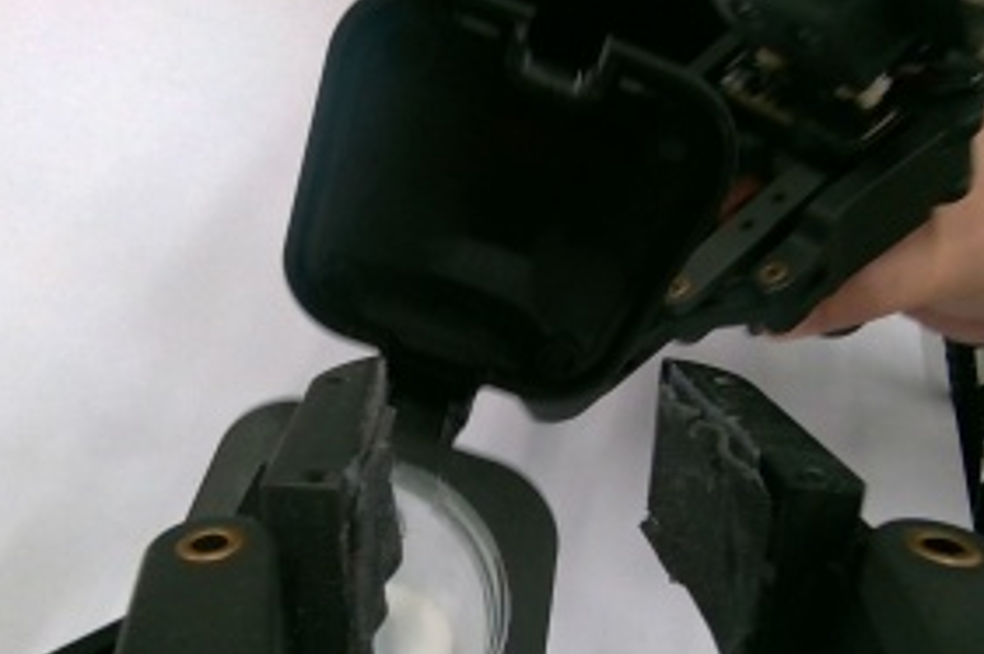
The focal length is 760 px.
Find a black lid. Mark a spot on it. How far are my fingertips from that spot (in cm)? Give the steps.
Where the fingertips would meet: pixel (516, 423), depth ≈ 11.2 cm
Black lid: pixel (513, 183), depth ≈ 14.0 cm
Ahead = object depth − fingertip depth = 14.0 − 11.2 = 2.8 cm
Right of the fingertips ≈ 0.2 cm
Down from the fingertips ≈ -4.4 cm
Straight-line distance = √(ahead² + right² + down²) = √(2.8² + 0.2² + (-4.4)²) = 5.2 cm
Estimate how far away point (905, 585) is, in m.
0.066
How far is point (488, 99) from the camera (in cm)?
13.2
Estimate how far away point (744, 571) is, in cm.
8.3
